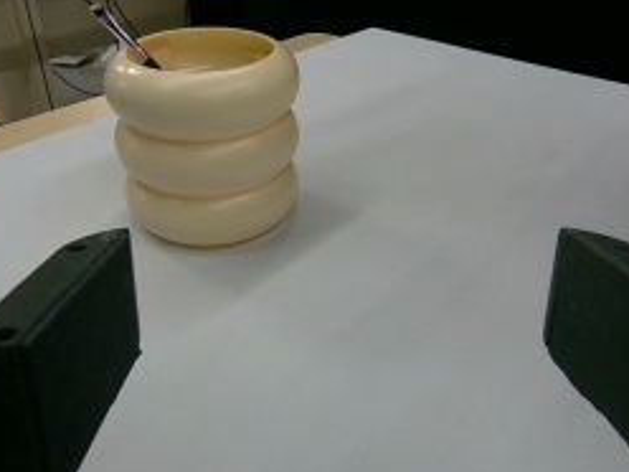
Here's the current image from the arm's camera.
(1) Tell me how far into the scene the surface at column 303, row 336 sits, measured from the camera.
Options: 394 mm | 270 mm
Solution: 270 mm
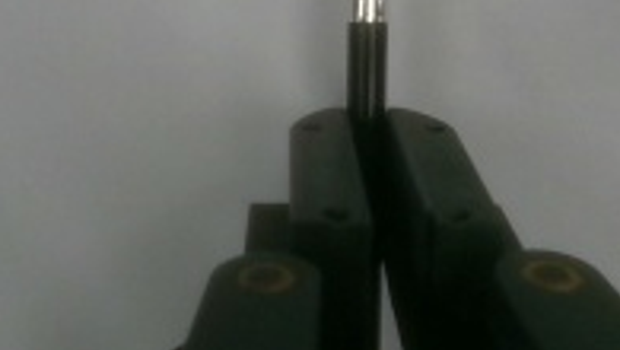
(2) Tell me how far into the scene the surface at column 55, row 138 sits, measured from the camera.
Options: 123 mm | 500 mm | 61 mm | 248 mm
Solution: 123 mm
